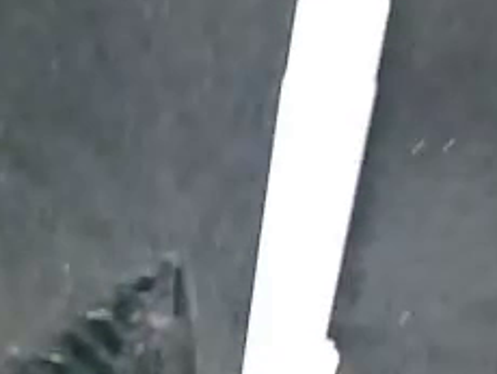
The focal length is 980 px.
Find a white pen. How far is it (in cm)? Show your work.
Pixel: (301, 305)
Edges: (251, 308), (332, 319)
Apparent size = √((332 − 251)² + (319 − 308)²) = 82 px
Real size ≈ 1.3 cm
Depth = focal length × real size / apparent size = 980 × 1.3 / 82 = 15.5 cm
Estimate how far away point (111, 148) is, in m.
0.149
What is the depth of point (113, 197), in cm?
15.3
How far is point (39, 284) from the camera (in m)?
0.163
